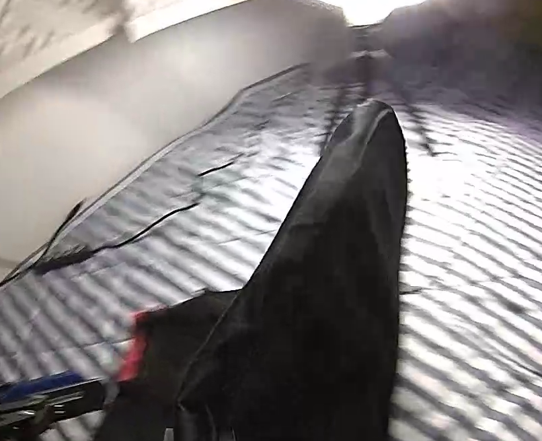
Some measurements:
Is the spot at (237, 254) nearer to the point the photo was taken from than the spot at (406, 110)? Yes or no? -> yes
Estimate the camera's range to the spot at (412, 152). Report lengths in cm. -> around 54.0 centimeters
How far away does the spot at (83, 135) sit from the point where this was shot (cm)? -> around 50.6 centimeters
